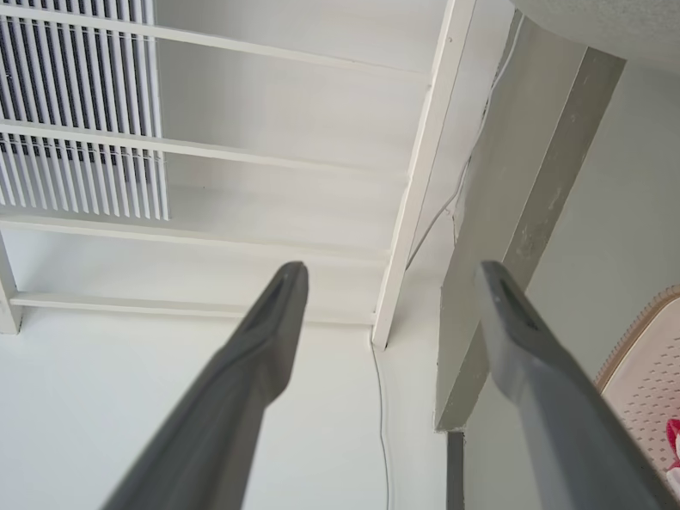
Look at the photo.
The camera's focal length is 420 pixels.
i need the depth for the spot at pixel (542,444)
Use a full sentence.
=> From where the picture was taken, the spot at pixel (542,444) is about 68 millimetres away.
Find which of the spot at pixel (555,297) and the spot at pixel (486,234) lies farther from the camera. Use a full sentence.
=> Measured from the camera, the farther of the spot at pixel (555,297) and the spot at pixel (486,234) is the spot at pixel (486,234).
how far the spot at pixel (542,444) from the spot at pixel (161,262)
Use a full sentence.
=> distance from the spot at pixel (542,444) to the spot at pixel (161,262) is roughly 1069 millimetres
what is distance of the spot at pixel (450,21) to the camera
Use a full sentence.
=> In this image, the depth of the spot at pixel (450,21) is roughly 679 millimetres.
Tell me the distance from the viewpoint to the spot at pixel (325,299). Use a full sentence.
=> Measured from the camera, the spot at pixel (325,299) is 1066 millimetres away.
